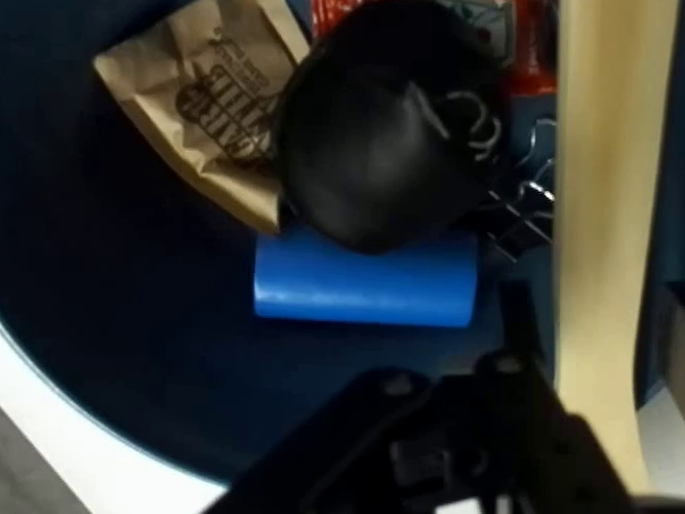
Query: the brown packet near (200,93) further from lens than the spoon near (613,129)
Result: yes
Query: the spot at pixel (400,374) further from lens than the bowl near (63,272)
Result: no
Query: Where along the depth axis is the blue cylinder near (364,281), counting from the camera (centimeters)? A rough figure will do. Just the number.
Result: 20
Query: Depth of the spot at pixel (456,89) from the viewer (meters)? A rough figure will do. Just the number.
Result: 0.17
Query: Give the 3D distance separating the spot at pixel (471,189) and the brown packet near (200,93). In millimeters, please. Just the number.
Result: 72
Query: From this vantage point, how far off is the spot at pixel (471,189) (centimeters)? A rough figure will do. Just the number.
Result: 17
